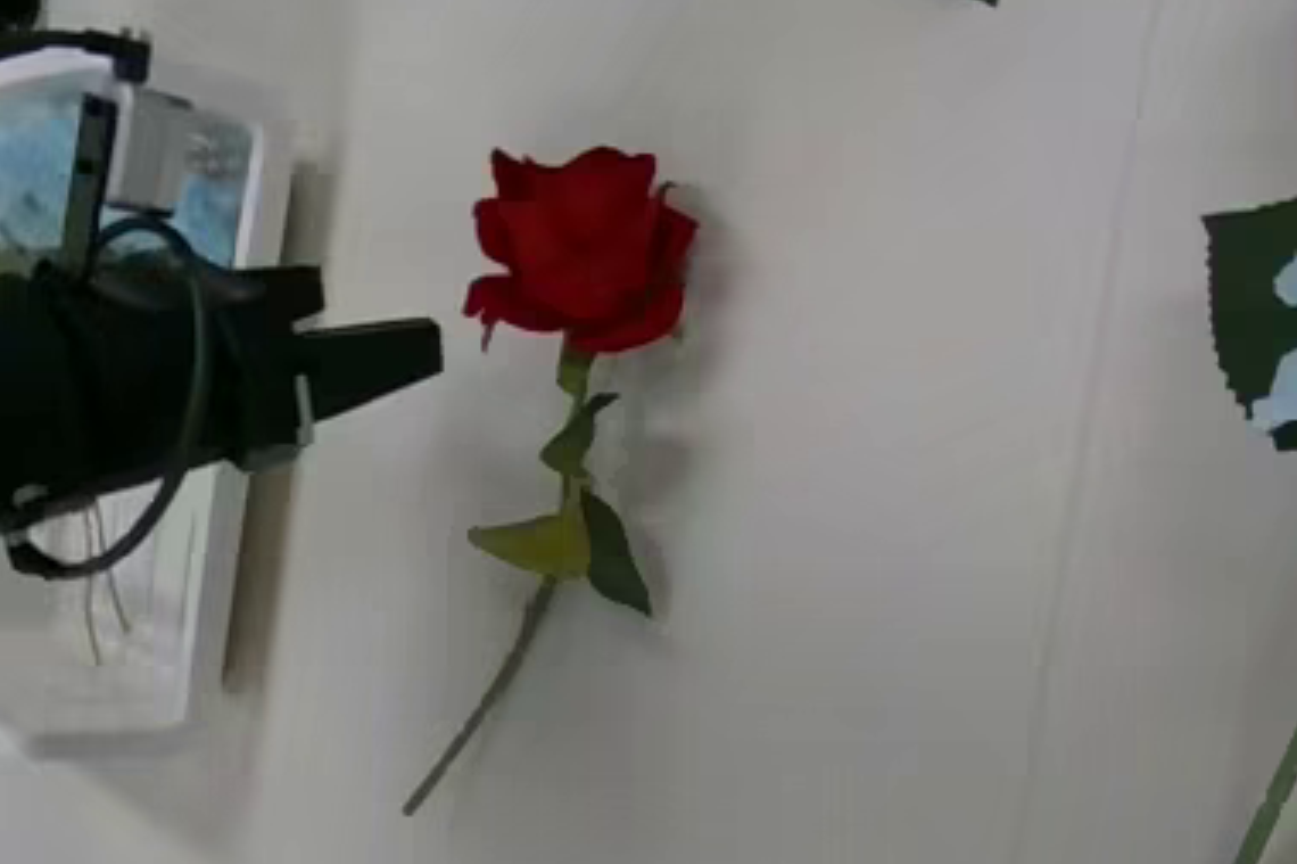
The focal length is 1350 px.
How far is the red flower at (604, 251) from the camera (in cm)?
55.2
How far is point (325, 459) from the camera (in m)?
0.71
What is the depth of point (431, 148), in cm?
65.5
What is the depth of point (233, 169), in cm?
73.0
